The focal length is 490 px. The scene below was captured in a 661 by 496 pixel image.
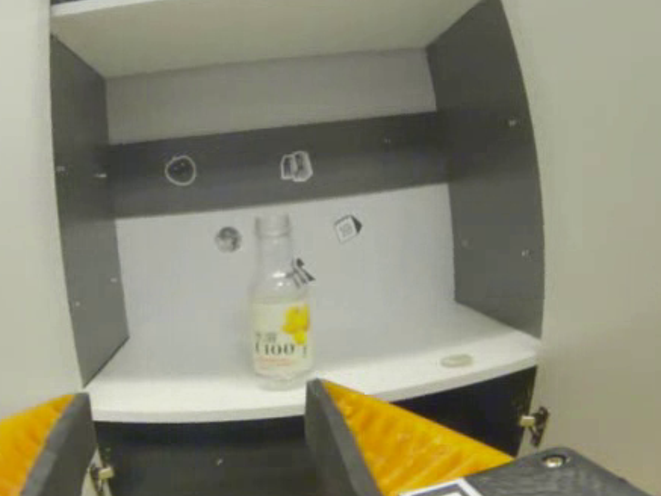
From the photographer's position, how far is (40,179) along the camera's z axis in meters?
0.37

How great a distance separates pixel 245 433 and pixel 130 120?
0.59 meters

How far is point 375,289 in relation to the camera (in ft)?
2.60

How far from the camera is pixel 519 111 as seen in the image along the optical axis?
1.716 feet

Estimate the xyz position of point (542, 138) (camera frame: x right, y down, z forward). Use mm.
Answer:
(240, -119, 489)

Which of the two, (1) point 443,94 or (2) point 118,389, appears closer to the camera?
(2) point 118,389

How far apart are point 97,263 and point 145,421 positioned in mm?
260

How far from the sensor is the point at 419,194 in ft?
2.56

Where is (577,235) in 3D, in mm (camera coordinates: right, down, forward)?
(256, 0, 455)

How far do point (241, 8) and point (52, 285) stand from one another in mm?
398

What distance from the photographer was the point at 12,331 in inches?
12.19

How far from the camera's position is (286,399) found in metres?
0.51

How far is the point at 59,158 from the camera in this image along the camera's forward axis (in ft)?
1.53

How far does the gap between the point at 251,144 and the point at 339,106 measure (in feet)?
0.51

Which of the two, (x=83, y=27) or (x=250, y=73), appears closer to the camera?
(x=83, y=27)

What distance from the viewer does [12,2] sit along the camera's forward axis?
0.29 m
